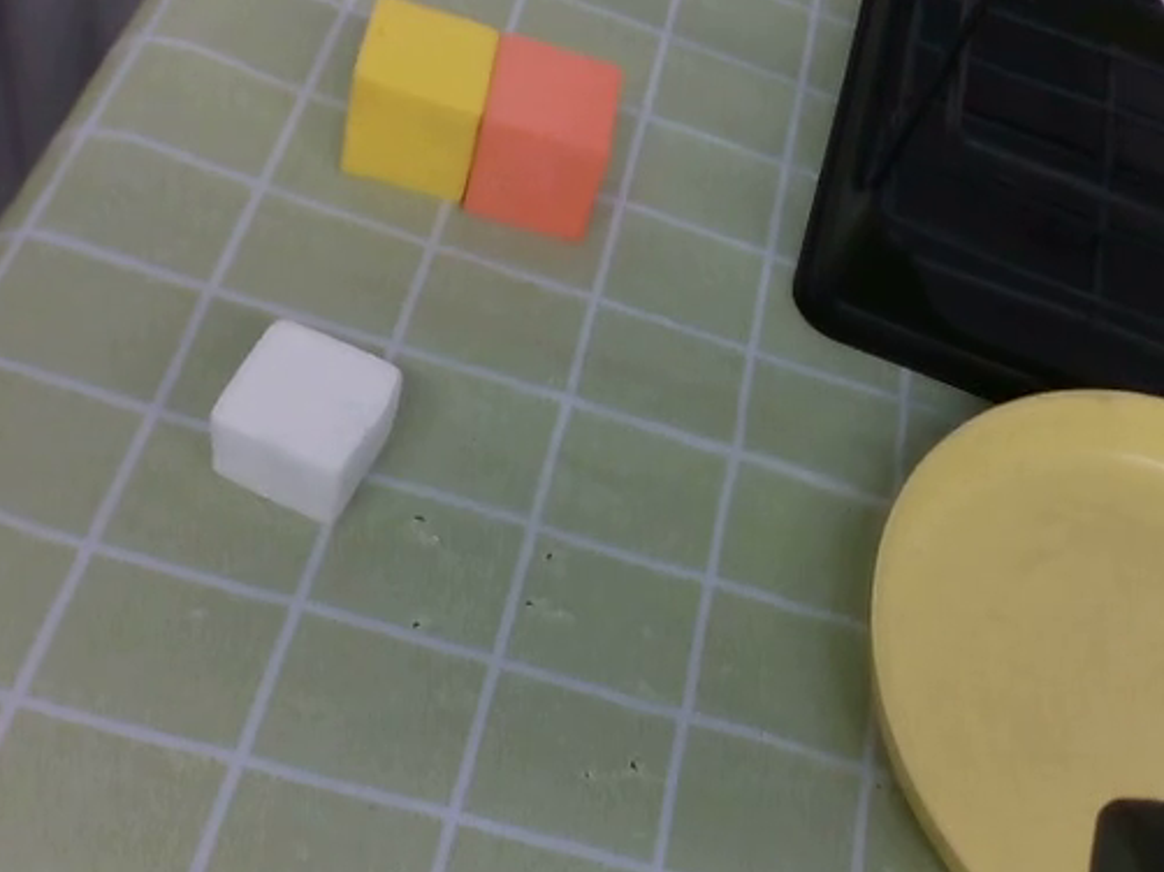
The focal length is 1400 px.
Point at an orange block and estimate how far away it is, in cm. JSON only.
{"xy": [543, 133], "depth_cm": 39.3}
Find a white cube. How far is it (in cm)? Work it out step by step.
Position in the image: (307, 418)
Endpoints: (266, 496), (338, 341)
Size in the image = √((338 − 266)² + (496 − 341)²) = 171 px
Real size ≈ 4.2 cm
Depth = focal length × real size / size in the image = 1400 × 4.2 / 171 = 34.4 cm
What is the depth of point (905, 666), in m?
0.370
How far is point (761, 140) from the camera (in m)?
0.471
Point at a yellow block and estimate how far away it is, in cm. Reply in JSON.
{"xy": [418, 93], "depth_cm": 38.7}
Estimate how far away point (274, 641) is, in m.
0.332
